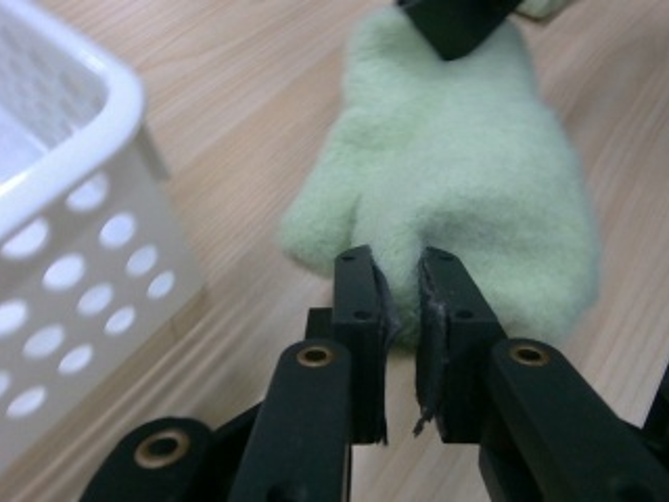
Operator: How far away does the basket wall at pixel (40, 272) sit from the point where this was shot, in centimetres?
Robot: Its depth is about 10.1 centimetres.
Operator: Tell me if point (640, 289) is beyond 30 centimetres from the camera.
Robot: No.
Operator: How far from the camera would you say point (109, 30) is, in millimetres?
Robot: It's about 250 millimetres away.
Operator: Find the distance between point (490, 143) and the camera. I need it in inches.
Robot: Roughly 3.8 inches from the viewpoint.
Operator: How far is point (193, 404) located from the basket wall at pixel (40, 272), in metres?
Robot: That's roughly 0.063 metres.
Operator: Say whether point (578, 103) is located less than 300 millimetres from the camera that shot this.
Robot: Yes.
